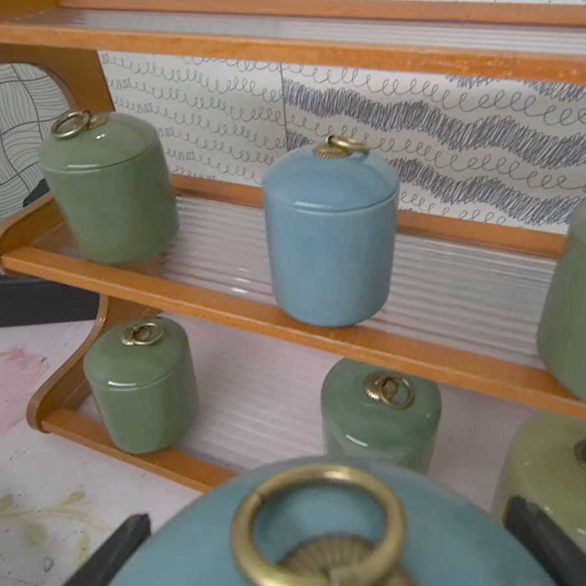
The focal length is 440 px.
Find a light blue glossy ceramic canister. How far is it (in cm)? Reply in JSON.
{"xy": [330, 187], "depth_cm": 21.4}
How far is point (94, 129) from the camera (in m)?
0.276
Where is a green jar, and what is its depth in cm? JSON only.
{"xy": [104, 165], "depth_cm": 26.9}
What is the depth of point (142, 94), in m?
0.638
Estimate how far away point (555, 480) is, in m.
0.235
